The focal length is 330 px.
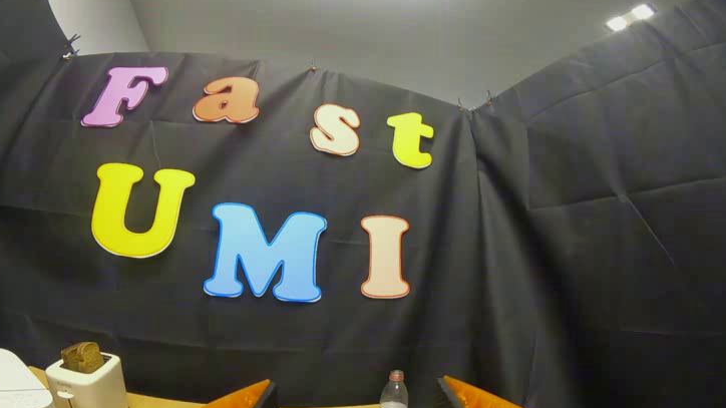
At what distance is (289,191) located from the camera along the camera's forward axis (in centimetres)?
99.0

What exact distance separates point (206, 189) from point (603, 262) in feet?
3.755

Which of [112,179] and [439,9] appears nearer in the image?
[112,179]

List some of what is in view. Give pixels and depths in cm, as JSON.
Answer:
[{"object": "small bottle", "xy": [394, 404], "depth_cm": 54.3}]

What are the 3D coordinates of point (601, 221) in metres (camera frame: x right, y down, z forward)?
(0.644, 0.025, 0.698)

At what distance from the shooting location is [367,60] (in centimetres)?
233.9

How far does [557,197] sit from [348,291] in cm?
73.2

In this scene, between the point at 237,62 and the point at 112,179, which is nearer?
the point at 112,179

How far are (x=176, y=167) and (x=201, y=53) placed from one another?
1.877 feet

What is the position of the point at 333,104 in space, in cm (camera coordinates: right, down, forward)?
(-10.8, -42.6, 115.8)

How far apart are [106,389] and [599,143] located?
1.407m

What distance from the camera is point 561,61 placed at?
907 millimetres

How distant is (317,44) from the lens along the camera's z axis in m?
2.288

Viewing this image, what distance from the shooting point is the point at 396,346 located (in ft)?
3.129

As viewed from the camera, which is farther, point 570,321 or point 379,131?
point 379,131

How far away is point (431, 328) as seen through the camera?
98.5cm

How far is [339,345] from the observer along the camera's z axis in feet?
2.916

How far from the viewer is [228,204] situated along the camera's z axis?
35.55 inches
